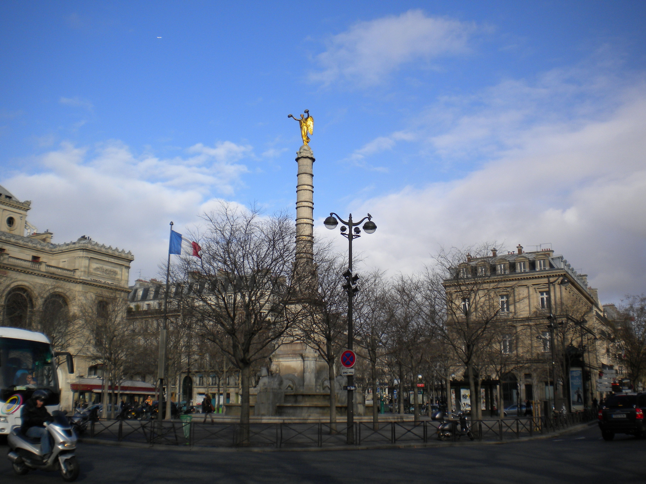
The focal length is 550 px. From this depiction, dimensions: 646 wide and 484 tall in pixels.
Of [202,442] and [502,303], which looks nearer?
[202,442]

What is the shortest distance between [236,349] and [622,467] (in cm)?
1235

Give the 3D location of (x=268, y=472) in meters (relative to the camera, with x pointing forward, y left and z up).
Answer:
(11.87, 1.16, -4.96)

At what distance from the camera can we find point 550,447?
705 inches

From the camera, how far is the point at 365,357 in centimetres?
3331

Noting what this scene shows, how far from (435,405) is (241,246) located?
140 feet

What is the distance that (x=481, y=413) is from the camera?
4622 cm

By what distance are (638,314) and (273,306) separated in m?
40.3

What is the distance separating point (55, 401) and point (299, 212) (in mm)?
21324

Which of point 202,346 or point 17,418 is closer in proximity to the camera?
point 17,418

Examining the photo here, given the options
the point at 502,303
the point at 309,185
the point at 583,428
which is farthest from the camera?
the point at 502,303

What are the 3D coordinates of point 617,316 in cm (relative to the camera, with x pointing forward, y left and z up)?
(6375, -3398, -858)

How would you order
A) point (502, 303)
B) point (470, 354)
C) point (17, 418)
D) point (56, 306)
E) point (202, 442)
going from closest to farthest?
point (17, 418), point (202, 442), point (470, 354), point (56, 306), point (502, 303)

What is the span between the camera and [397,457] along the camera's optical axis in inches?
602

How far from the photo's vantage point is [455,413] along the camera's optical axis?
1014 inches

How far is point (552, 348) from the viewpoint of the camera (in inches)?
1155

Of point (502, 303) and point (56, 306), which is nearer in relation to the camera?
point (56, 306)

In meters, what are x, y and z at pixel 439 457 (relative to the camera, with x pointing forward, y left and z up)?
(15.34, -3.22, -5.97)

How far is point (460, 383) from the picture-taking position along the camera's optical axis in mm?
41500

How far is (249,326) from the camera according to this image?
19.5 m

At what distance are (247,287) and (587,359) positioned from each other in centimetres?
4936

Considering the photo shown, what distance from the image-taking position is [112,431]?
891 inches

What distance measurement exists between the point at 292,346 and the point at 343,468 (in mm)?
20131
